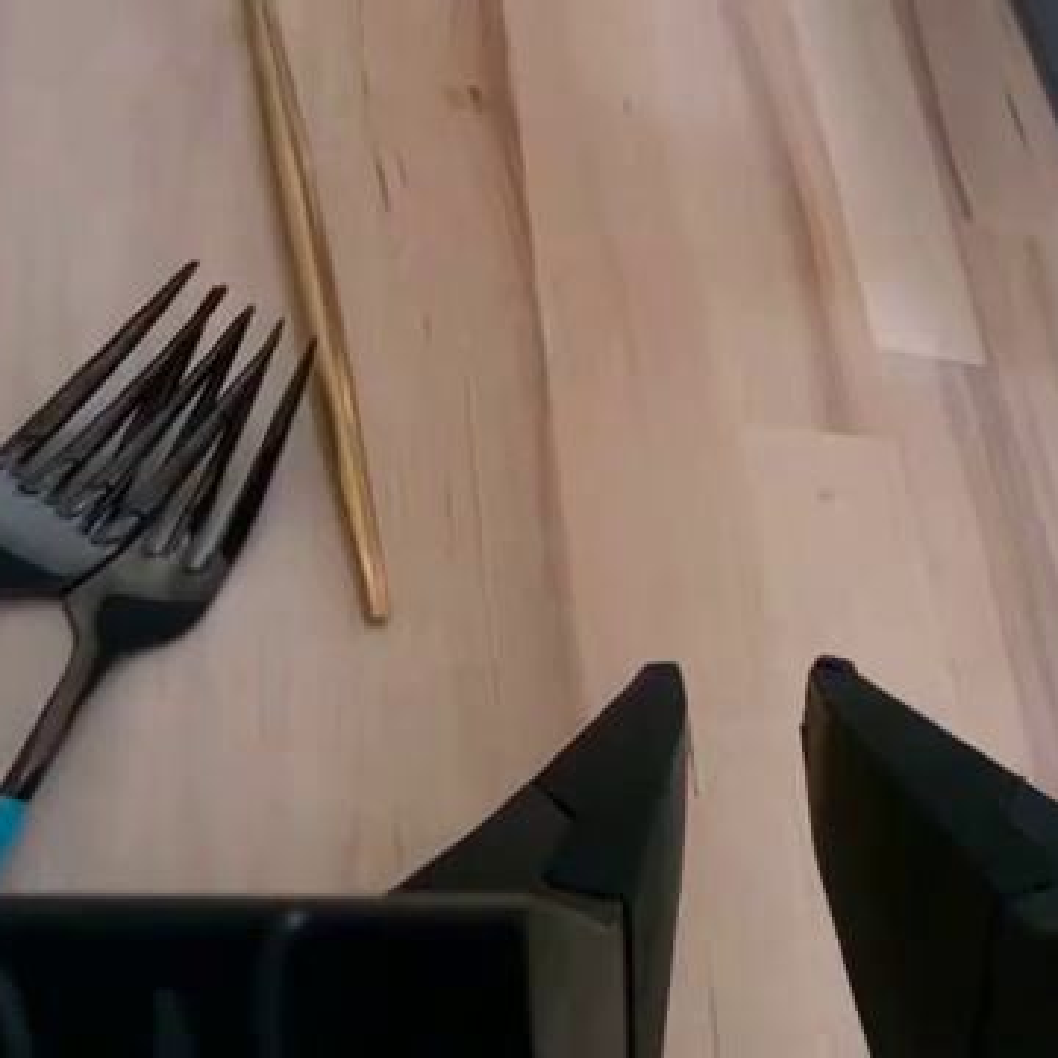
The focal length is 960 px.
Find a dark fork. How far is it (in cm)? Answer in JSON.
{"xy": [136, 603], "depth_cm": 14.2}
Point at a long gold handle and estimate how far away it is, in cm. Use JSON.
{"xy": [295, 180], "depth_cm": 18.1}
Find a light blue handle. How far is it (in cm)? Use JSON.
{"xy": [1, 824], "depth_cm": 12.3}
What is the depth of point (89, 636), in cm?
13.8
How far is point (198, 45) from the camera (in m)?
0.182
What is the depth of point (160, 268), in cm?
16.4
